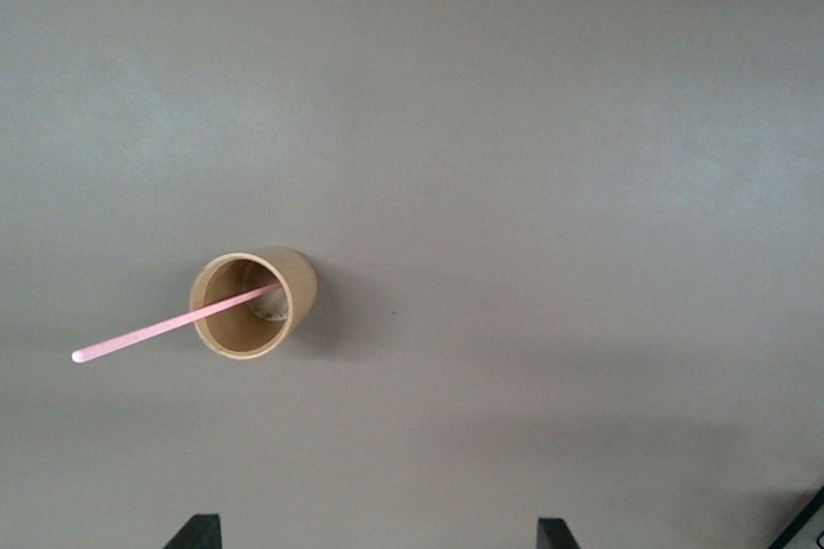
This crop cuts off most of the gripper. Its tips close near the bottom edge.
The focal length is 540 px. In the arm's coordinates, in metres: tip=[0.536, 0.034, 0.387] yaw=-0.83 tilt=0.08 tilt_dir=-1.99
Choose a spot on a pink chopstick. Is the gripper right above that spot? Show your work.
Pink chopstick: at (99, 350)
Spot straight below the gripper: (394, 323)
Gap right in the image ≈ -0.175 m
Gap up in the image ≈ 0.023 m, after correcting for the viewing angle (in raw pixels, the point is below the landing spot)
Image right, in the arm's axes = (cos(yaw), sin(yaw)) = (cos(-0.83), sin(-0.83)) = (0.675, -0.738)
Image up, in the arm's axes = (-sin(yaw), cos(yaw)) = (0.738, 0.675)
Move = gap right * image right + gap up * image up = -0.175 * (0.675, -0.738) + 0.023 * (0.738, 0.675) = (-0.101, 0.145) m
Target = tip + move = (0.536, 0.034) + (-0.101, 0.145) = (0.435, 0.179) m
Length of the move = sqrt((-0.101)^2 + 0.145^2) = 0.177 m
Lined up (within 0.02 m)? 0.177 >= 0.02, so no
